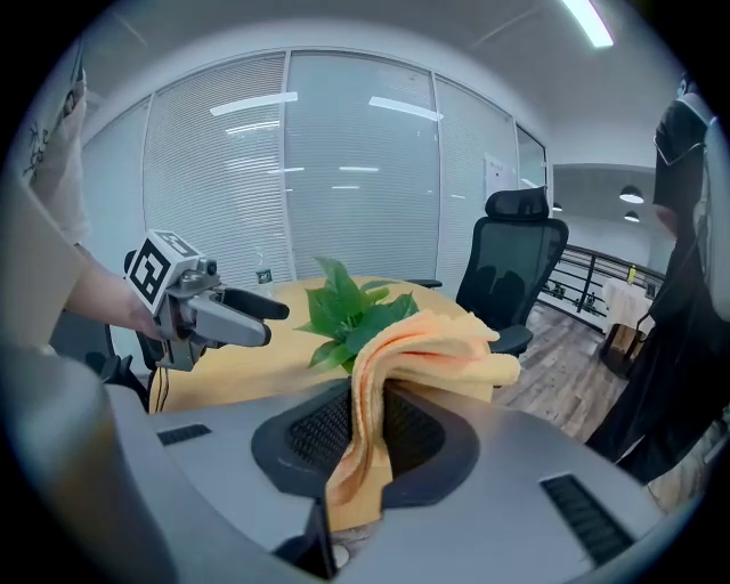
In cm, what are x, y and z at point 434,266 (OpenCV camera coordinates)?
(55.6, -22.3, 137.9)

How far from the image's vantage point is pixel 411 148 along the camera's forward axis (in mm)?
995

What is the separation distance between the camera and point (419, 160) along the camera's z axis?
103.7 cm

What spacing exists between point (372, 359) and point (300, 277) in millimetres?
1117

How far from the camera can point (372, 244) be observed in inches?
45.94

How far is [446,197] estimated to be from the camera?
1.193m

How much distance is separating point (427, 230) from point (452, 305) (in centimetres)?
83.2

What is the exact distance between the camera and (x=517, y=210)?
0.621 metres

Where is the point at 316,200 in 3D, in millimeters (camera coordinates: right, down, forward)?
(-316, -576, 971)

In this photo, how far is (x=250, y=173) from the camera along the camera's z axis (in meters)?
0.799

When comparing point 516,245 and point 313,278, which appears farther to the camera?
point 313,278

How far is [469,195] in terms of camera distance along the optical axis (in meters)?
1.239

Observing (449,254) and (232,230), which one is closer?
(232,230)

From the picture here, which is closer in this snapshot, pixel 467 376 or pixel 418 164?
pixel 467 376

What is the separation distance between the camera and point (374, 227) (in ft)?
3.715

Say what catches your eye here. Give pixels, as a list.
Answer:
- cloth (424, 341)

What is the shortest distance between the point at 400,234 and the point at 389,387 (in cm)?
122.9

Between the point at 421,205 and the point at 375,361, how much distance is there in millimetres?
1334
